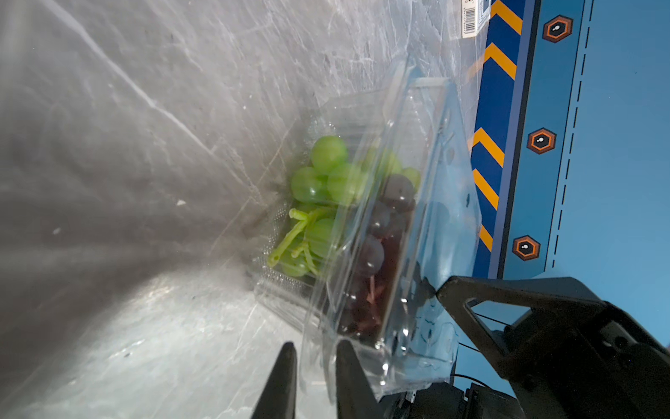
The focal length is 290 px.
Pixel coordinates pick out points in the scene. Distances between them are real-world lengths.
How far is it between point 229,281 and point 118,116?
0.075m

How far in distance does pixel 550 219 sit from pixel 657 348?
0.481 m

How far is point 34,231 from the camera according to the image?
72 millimetres

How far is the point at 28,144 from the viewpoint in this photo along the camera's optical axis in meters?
0.068

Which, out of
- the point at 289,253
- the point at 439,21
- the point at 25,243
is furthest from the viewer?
the point at 439,21

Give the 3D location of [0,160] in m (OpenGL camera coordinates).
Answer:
(-0.082, 0.011, -0.064)

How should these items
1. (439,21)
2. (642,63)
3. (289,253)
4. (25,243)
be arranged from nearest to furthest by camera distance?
(25,243) → (289,253) → (439,21) → (642,63)

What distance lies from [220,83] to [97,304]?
0.083 meters

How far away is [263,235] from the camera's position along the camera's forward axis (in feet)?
0.463

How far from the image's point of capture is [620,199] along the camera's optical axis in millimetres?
511

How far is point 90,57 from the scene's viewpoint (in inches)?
2.95

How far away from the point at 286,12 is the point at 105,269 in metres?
0.124

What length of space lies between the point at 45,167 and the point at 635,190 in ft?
2.345

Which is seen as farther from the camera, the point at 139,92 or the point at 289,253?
the point at 289,253

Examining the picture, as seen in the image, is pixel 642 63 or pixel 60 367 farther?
pixel 642 63

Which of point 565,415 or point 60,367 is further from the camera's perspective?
point 565,415

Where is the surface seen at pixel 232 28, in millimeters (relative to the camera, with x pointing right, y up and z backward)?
(-41, 68, -110)

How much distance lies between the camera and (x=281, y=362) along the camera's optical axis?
8.3cm

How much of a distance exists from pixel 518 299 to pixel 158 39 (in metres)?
0.191

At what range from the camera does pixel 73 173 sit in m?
0.077

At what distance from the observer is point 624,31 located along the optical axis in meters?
0.497

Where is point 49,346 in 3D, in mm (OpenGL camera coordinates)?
(-81, -37, -79)

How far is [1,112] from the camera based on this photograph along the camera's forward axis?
6.3 cm
